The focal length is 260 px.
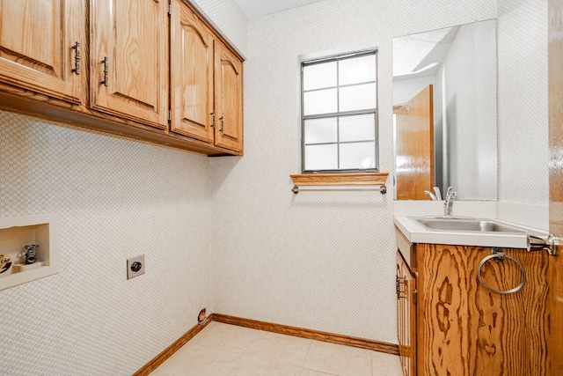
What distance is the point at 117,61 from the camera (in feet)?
3.58

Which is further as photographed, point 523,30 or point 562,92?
point 523,30

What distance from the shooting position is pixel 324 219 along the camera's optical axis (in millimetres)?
2014

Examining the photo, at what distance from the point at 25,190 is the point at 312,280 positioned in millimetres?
1770

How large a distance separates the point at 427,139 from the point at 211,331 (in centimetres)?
221

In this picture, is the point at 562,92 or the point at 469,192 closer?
the point at 562,92

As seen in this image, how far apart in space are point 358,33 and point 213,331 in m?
2.58

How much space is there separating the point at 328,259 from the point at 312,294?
0.31 m

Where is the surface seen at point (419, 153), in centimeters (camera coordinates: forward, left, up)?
(183, -96, 24)

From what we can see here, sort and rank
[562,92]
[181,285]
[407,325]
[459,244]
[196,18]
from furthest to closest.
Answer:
[181,285] → [196,18] → [407,325] → [459,244] → [562,92]

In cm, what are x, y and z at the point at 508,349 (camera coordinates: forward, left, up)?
(106, -92, -65)

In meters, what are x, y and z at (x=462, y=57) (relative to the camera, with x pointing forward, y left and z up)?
(1.74, -1.20, 0.87)

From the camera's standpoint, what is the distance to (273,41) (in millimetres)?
2135

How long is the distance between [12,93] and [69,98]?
15cm

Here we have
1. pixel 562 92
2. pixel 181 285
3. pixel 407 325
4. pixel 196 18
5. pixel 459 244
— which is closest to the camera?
pixel 562 92

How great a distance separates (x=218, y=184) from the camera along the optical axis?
90.5 inches

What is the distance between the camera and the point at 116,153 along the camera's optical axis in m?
1.47

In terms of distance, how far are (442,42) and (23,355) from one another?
9.21 ft

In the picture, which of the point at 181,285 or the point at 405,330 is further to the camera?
the point at 181,285

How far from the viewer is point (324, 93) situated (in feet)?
7.09

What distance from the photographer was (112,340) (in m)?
1.41

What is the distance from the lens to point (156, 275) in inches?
67.9

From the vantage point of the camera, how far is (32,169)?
3.60 ft
